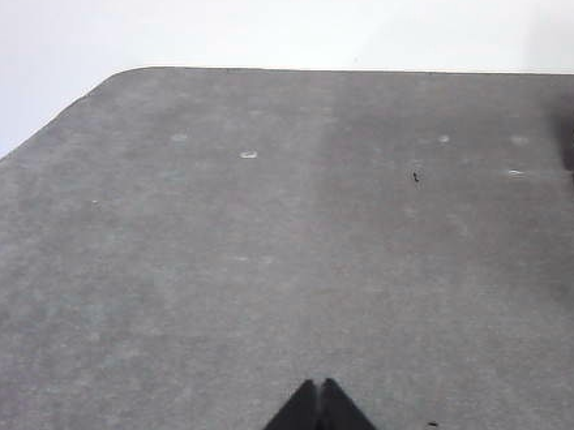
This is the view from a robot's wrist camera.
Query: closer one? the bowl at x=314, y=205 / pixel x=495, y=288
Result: not in this picture
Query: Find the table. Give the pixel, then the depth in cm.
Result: x=285, y=240, 39.1 cm
